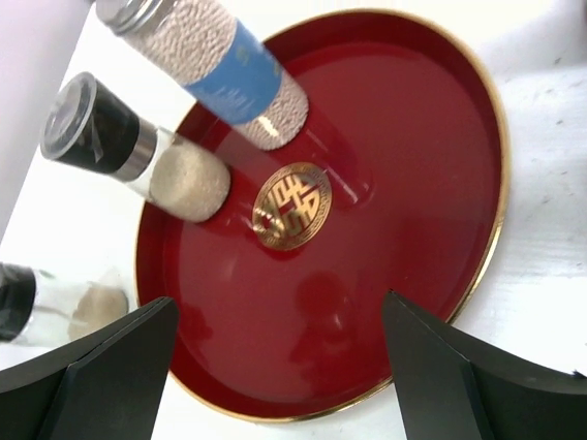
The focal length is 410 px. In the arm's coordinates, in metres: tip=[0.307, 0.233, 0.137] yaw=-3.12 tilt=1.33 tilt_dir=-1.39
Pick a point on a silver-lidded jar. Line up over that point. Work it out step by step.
Silver-lidded jar: pixel (219, 62)
Going straight down, the gripper lands at: (394, 348)
Gap right in the picture ~ -0.053 m
Gap up in the picture ~ 0.167 m
Picture right, in the arm's axes = (cos(yaw), sin(yaw)) = (cos(-3.12), sin(-3.12)) = (-1.000, -0.022)
Picture up, in the arm's axes = (-sin(yaw), cos(yaw)) = (0.022, -1.000)
Move = gap right * picture right + gap up * picture up = -0.053 * (-1.000, -0.022) + 0.167 * (0.022, -1.000) = (0.057, -0.166) m
New position = tip + move = (0.307, 0.233) + (0.057, -0.166) = (0.364, 0.067) m
Distance to move = sqrt(0.057**2 + (-0.166)**2) = 0.176 m
Lined up already (within 0.02 m)? 0.176 >= 0.02, so no
